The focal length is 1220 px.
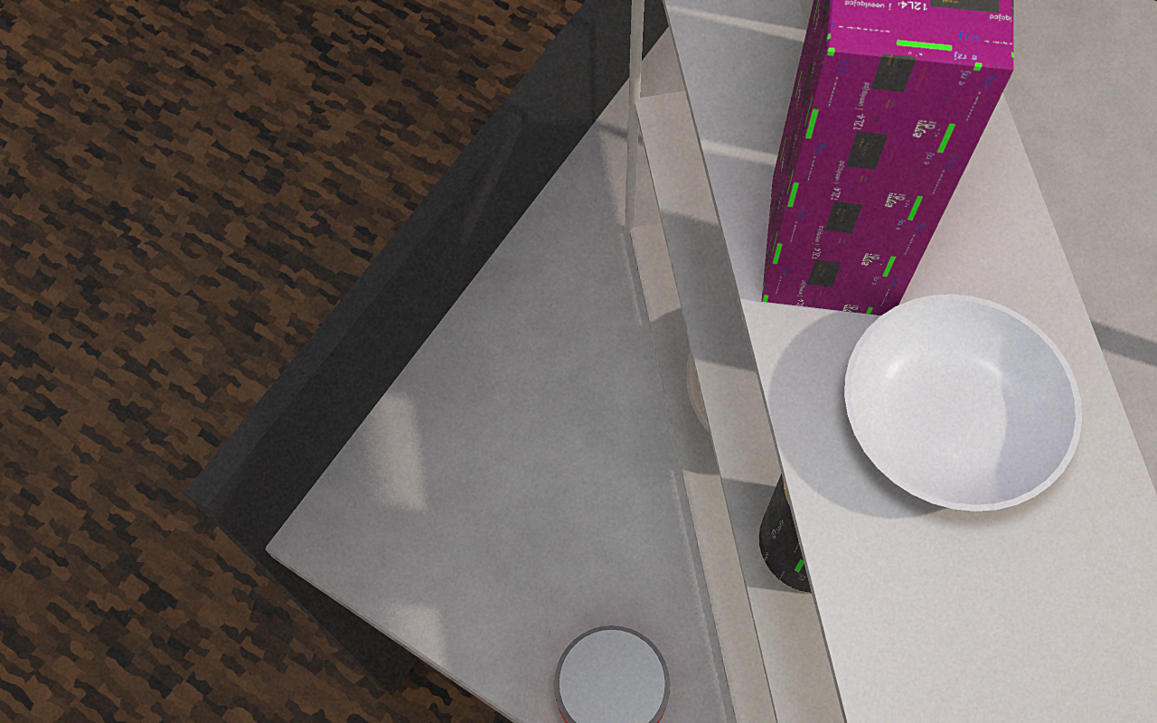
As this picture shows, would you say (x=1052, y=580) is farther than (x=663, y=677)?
No

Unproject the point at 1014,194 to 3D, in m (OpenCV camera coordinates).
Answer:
(0.232, -0.089, 0.648)

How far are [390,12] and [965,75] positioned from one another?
1741 millimetres

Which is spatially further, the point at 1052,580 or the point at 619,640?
the point at 619,640

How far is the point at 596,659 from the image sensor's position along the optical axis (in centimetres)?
89.8

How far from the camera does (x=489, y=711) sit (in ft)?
5.189

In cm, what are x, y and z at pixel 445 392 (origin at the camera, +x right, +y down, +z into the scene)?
(-11.2, 2.6, 102.5)

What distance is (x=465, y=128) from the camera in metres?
1.953

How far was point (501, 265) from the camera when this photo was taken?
1.074 metres

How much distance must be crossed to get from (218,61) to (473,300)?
3.831ft

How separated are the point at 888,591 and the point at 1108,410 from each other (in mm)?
146

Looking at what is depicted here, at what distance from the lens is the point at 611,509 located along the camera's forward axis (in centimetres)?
98.1

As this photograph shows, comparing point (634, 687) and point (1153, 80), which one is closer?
point (634, 687)

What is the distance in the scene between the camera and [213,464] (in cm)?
85.8

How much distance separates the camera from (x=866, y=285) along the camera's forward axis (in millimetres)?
593

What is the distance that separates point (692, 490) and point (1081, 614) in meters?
0.444

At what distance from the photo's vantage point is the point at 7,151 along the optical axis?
1.952m
